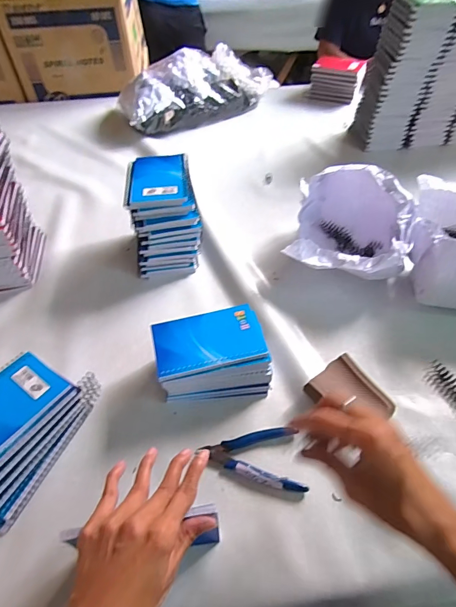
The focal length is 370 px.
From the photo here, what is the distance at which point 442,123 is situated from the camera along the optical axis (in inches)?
34.54

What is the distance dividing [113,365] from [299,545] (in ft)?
1.030

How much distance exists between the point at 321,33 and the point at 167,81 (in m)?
0.757

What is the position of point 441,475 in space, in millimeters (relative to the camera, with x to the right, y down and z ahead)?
(235, 190, 406)

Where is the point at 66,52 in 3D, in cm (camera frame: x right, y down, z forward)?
(-47.2, -73.5, 107.4)

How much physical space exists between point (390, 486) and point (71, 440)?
1.156 feet

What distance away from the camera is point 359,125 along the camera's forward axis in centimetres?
95.9

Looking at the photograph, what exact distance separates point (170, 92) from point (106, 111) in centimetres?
26.4

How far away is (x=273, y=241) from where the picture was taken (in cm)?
68.4

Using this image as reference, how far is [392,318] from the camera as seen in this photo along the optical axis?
55.0cm

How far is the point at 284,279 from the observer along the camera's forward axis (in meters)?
0.613

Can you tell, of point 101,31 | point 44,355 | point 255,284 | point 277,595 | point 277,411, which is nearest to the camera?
point 277,595

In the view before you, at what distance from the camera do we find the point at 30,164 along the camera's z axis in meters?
0.882

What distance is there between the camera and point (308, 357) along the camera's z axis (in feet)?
1.632

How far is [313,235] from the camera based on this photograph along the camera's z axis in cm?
68.0

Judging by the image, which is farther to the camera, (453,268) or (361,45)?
(361,45)

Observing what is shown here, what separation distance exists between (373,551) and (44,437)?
353 mm

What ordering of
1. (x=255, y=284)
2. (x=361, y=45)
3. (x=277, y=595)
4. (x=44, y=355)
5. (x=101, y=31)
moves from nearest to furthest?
(x=277, y=595) → (x=44, y=355) → (x=255, y=284) → (x=101, y=31) → (x=361, y=45)

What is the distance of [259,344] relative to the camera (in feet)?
1.472

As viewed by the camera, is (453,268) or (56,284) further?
(56,284)

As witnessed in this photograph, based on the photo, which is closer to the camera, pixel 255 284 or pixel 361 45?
pixel 255 284

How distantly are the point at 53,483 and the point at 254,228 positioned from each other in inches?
20.27

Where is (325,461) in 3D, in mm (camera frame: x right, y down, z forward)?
(84, 135, 314)
